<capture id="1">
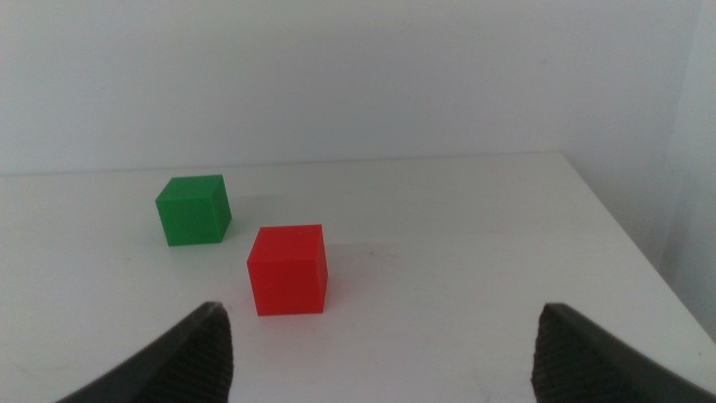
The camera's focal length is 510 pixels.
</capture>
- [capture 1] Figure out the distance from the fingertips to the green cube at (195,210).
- 39.0 cm.
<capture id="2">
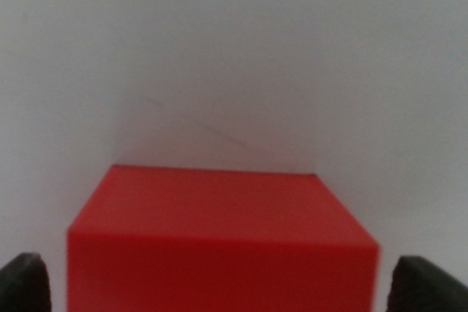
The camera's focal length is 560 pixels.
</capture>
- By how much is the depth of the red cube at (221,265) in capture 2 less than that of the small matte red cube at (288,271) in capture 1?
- 27.1 cm.
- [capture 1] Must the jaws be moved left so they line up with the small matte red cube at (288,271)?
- Yes.
